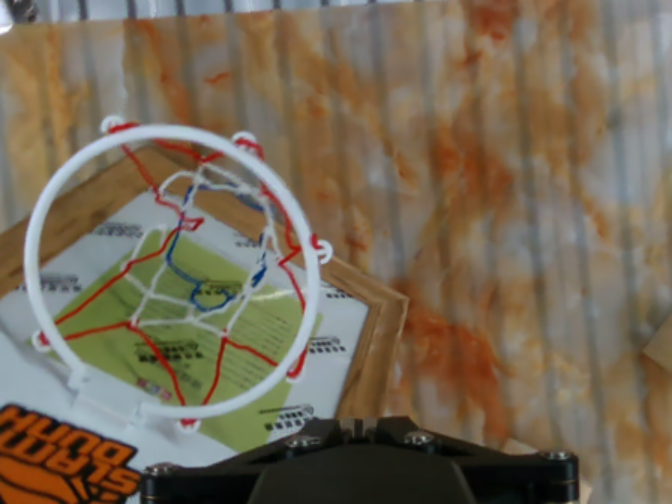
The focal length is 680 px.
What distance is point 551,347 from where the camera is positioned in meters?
0.58

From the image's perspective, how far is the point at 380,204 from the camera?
578 mm

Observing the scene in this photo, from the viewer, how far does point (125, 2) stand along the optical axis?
569 mm

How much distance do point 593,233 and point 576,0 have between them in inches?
7.75

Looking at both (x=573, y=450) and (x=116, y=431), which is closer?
(x=116, y=431)

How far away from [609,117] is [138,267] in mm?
403

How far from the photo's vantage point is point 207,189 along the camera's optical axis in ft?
1.83

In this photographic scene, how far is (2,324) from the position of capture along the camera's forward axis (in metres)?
0.37

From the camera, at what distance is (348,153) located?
0.57 m

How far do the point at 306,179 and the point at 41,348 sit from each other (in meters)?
0.28

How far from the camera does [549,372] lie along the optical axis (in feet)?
1.92

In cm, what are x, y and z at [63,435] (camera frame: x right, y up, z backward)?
(-12.8, -8.7, -32.6)

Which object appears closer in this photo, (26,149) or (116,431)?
(116,431)

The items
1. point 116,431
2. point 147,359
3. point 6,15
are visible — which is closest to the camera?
point 116,431

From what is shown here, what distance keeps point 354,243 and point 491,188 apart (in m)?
0.13

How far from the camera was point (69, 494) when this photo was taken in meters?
0.30

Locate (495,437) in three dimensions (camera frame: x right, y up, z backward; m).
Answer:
(0.140, -0.162, -0.589)

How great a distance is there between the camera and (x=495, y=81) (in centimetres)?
57.1

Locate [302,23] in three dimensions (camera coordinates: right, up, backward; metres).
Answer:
(-0.028, 0.191, -0.569)

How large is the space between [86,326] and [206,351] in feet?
0.23

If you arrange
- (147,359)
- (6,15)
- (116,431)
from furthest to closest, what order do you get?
1. (6,15)
2. (147,359)
3. (116,431)

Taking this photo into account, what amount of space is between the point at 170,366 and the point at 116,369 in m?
0.03
